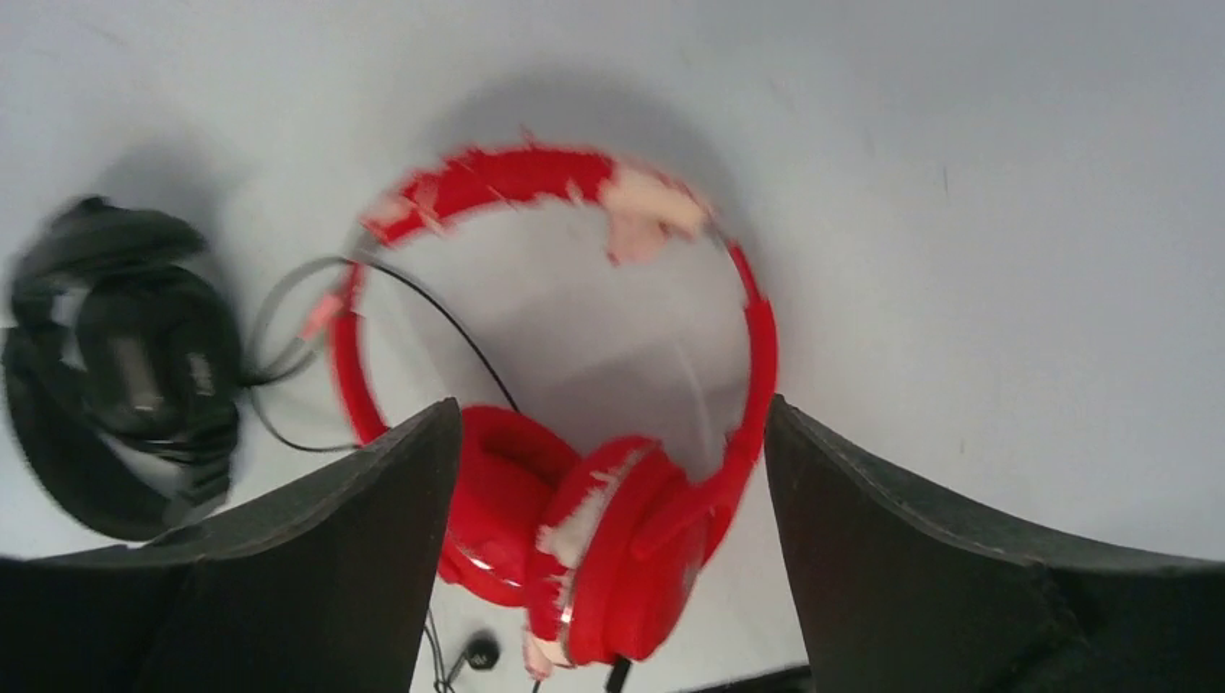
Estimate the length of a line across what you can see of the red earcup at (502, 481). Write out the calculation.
True span ≈ 6.9 cm
Endpoints: (461, 584), (528, 418)
Span in pixels = sqrt((528 - 461)^2 + (584 - 418)^2) = 179 px
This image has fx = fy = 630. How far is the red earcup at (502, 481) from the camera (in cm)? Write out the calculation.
Depth = focal length * true span / span in pixels = 630 * 6.9 / 179 = 24.3 cm
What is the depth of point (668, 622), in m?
0.233
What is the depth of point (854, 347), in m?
0.253
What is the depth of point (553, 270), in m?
0.286
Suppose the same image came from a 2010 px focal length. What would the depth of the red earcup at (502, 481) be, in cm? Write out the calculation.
Depth = focal length * true span / span in pixels = 2010 * 6.9 / 179 = 77.5 cm
